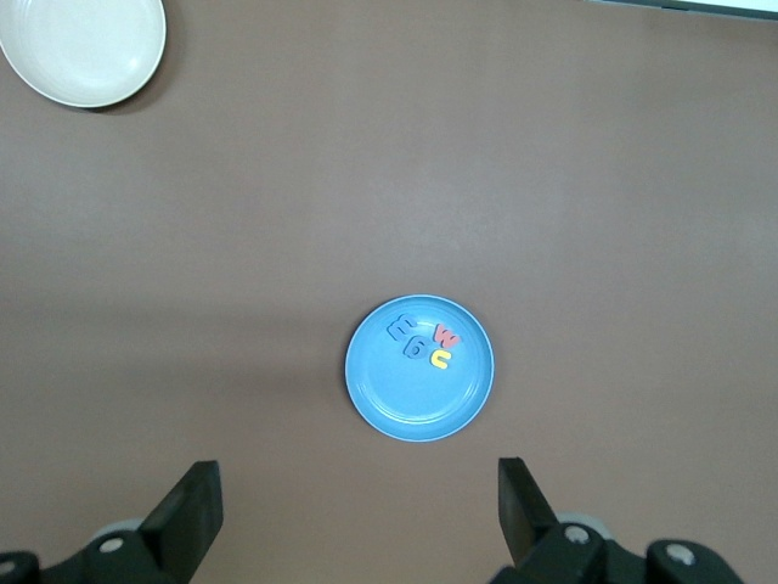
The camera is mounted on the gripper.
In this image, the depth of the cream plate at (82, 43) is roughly five hundred ninety millimetres.
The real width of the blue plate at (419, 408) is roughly one hundred ninety-eight millimetres.
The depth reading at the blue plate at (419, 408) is six hundred forty-four millimetres.
